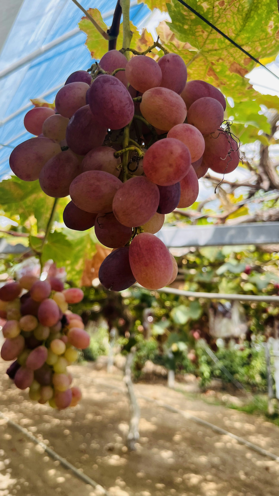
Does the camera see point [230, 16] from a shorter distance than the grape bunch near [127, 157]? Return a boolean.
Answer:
False
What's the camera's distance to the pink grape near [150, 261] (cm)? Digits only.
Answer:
18.8
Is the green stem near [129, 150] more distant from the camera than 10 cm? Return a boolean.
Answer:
True
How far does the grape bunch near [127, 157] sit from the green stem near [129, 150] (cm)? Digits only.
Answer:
0.4
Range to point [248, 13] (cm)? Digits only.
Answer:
26.5
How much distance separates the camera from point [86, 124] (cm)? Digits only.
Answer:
20.7
